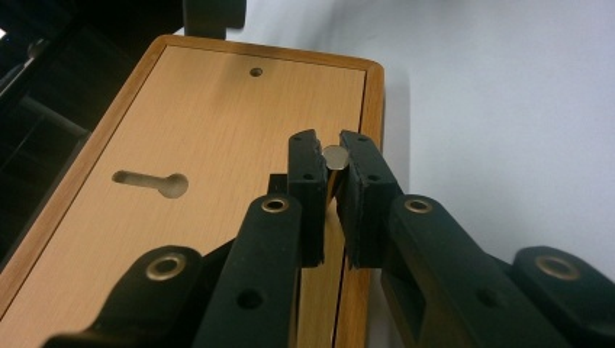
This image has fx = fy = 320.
pixel (553,196) vs pixel (202,160) nearer	Pixel (553,196).
pixel (344,319) vs pixel (61,113) nearer	Pixel (344,319).
the small metal pin @ (334,157) vs pixel (430,325) nearer	Pixel (430,325).
pixel (244,122) vs pixel (379,309) nearer	Pixel (379,309).
true distance pixel (61,113) to the small metal pin @ (334,157)	2.155 m.
